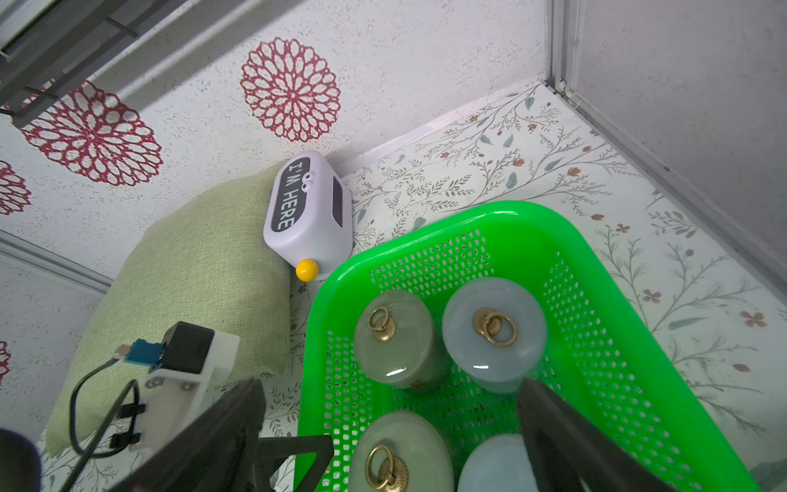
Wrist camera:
Operator: Figure out whether the small yellow ball near x=307, y=270 lies left or right of the hand.
Robot: left
Operator: Estimate the distance between the fingertips and the green pillow near x=203, y=274. A rough figure will do. Spell it out.
Robot: thirty-nine centimetres
Operator: If the hand keeps moving straight where it points, how far until the fingertips are level with the small yellow ball near x=307, y=270? A rough figure will do. Spell it out.
Robot: twenty-seven centimetres
